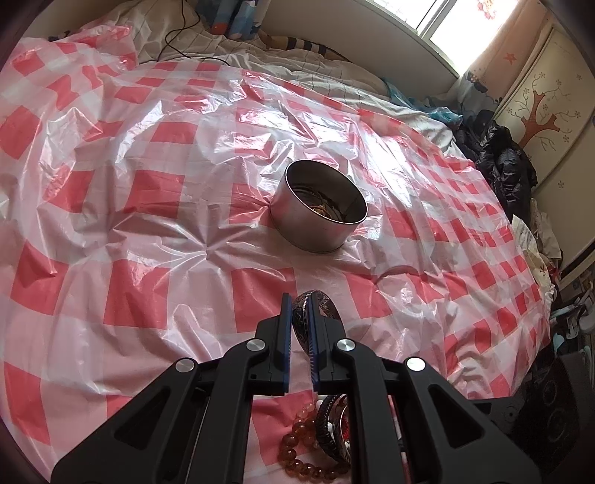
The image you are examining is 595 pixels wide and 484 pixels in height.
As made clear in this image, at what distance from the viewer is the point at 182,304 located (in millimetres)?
157

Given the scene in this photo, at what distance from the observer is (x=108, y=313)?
4.82 inches

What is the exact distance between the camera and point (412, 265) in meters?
0.290

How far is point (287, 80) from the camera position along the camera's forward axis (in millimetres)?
512

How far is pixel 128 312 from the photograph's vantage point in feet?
0.427

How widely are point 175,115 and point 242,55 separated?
0.454 meters

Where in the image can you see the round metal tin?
(318, 210)

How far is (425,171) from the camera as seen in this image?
1.815 feet

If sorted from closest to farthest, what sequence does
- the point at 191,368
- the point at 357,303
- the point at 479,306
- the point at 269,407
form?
the point at 191,368
the point at 269,407
the point at 357,303
the point at 479,306

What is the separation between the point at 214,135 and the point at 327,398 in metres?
0.320

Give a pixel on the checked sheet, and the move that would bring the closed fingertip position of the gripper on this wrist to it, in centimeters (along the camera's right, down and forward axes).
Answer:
(149, 223), offset (-13.3, -5.2, 4.8)

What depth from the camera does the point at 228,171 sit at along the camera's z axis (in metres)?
0.243

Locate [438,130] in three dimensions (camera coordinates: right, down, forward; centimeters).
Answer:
(62.5, -49.1, 77.2)

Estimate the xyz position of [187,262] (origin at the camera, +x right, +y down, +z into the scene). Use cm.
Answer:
(-9.4, 1.7, 18.4)

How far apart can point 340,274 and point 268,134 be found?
24.7 centimetres

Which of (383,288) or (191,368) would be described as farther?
(383,288)

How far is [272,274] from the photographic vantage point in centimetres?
19.9

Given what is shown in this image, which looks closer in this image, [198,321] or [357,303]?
[198,321]

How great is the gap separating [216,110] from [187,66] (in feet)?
0.810
